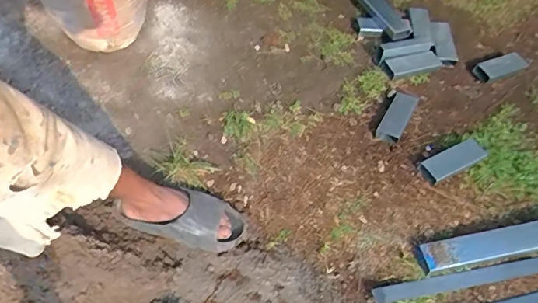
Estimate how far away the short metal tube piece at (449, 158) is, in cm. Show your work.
Edge pixels: (424, 174), (481, 146)
True size ~ 14.7 cm
Size in pixels = sqrt((481 - 424)**2 + (174 - 146)**2) = 64 px
Focal length ~ 460 px
Distance = focal length * true size / size in pixels = 460 * 14.7 / 64 = 105.7 cm
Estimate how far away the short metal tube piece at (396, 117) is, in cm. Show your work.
Edge pixels: (408, 94), (384, 140)
True size ~ 13.2 cm
Size in pixels = sqrt((408 - 384)**2 + (140 - 94)**2) = 52 px
Distance = focal length * true size / size in pixels = 460 * 13.2 / 52 = 116.8 cm
